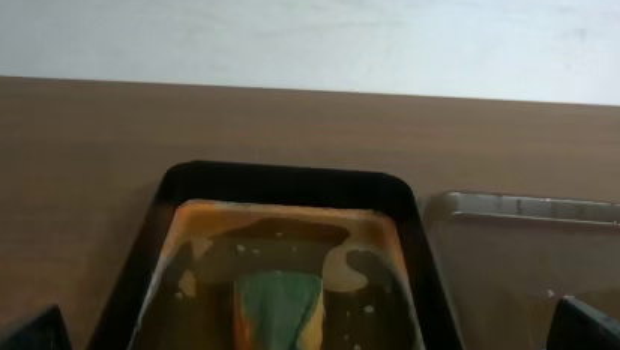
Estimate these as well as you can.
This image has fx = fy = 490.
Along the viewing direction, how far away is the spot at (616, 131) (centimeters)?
Roughly 60.6 centimeters
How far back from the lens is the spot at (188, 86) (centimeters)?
Roughly 61.4 centimeters
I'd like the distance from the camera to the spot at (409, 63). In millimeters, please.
Roughly 625 millimeters
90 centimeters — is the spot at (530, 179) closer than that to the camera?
Yes
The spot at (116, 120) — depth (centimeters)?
Roughly 52.5 centimeters
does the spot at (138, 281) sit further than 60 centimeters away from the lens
No
